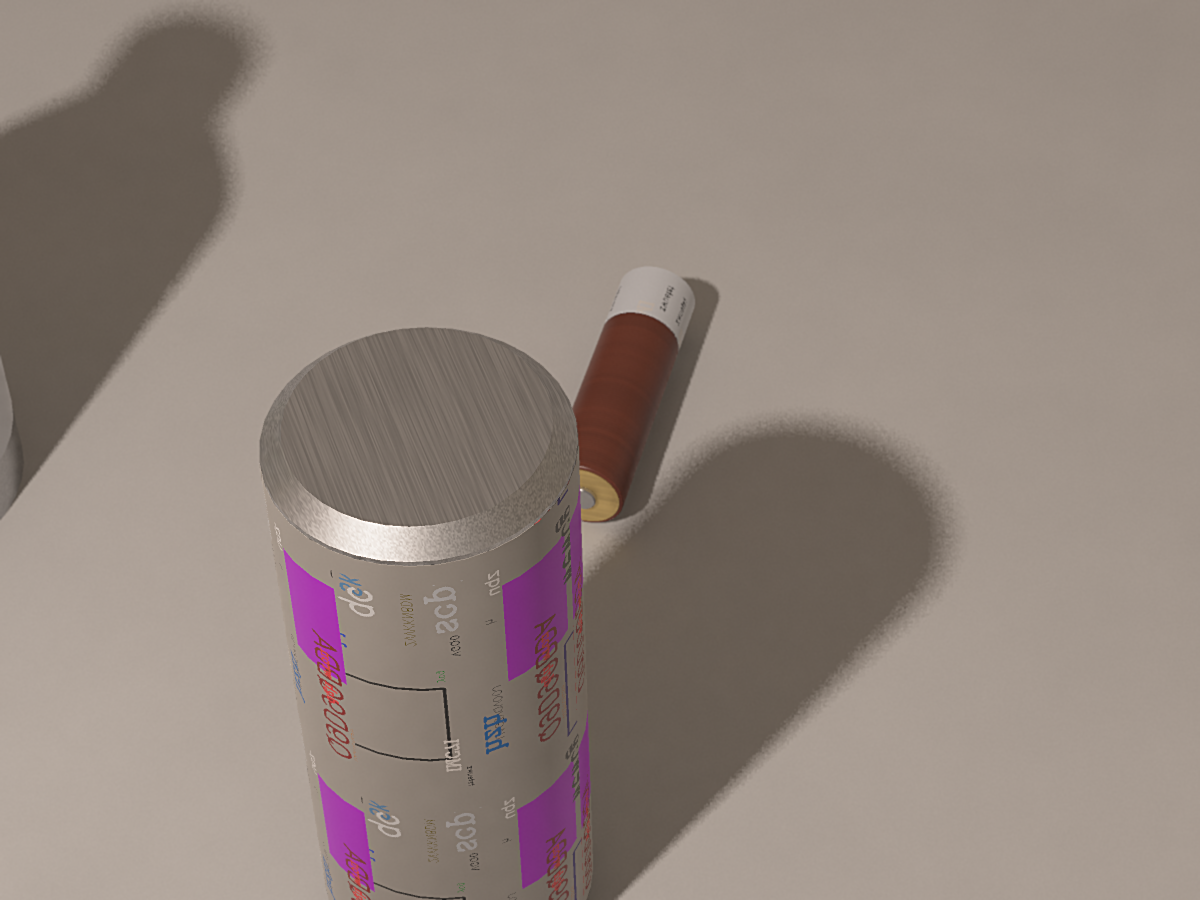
1. Along the viewing direction, how far away is the battery near 627,384?
~0.639 m.
2. How much extra depth does pixel 551,149 have over the can near 435,616?
~0.251 m.
3. Looking at this photo, is pixel 609,106 farther from the camera than pixel 297,723?
Yes.
4. Which one is farther, camera-wise: pixel 294,585 or pixel 633,64?
Pixel 633,64.
5. how far is pixel 609,106 from the can near 435,616 in real life
~0.287 m.
6. Who is nearer to the camera, pixel 606,670 or pixel 367,218?
Pixel 606,670.
7. How long would a straight line from the battery near 627,384 to pixel 551,149 be?
~0.102 m.
